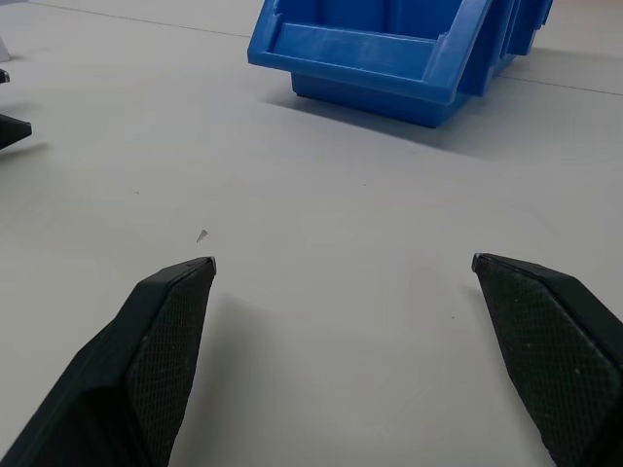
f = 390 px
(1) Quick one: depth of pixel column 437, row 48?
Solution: approximately 16.8 centimetres
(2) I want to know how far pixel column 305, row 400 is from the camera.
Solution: approximately 9.4 centimetres
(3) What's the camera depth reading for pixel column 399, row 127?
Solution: approximately 20.4 centimetres
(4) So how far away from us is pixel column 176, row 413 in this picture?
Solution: approximately 7.4 centimetres
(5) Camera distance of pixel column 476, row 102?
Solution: approximately 22.3 centimetres
